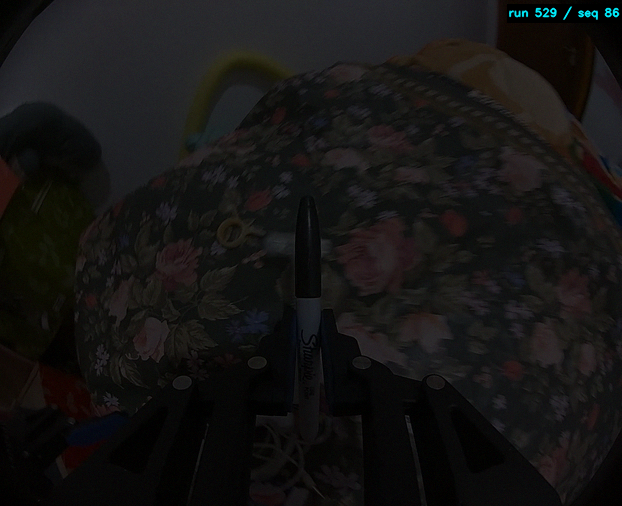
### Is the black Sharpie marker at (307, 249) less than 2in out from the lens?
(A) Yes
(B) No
B

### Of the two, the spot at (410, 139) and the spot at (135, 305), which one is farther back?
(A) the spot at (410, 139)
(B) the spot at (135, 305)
A

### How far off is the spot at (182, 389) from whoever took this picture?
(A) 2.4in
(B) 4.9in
A

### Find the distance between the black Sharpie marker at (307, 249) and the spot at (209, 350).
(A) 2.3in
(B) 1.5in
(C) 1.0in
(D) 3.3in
D

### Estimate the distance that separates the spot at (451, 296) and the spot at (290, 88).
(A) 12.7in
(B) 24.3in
A

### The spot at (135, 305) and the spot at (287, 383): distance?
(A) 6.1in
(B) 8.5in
A

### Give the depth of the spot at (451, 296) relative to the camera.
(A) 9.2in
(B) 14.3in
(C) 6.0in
C

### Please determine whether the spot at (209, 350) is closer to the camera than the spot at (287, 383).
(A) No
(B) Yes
A

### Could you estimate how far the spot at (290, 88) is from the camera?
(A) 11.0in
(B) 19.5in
A

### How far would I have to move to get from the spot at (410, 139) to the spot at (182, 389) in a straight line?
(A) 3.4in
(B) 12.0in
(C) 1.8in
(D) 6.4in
B

